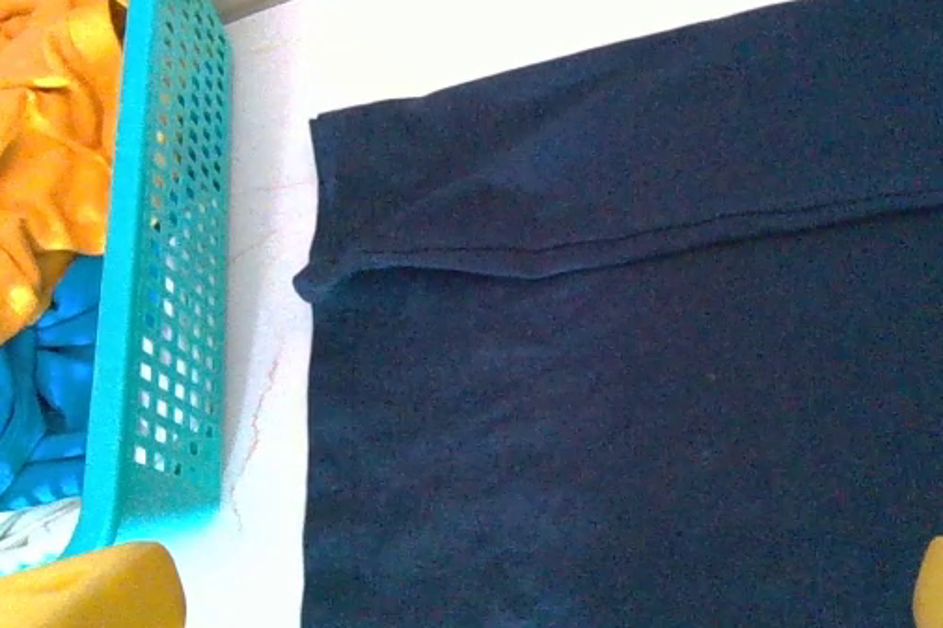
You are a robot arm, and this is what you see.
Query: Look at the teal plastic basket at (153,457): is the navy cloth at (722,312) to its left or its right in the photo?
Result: right
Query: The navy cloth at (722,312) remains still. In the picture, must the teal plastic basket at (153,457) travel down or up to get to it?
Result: up
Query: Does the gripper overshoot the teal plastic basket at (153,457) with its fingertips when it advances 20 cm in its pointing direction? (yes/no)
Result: yes
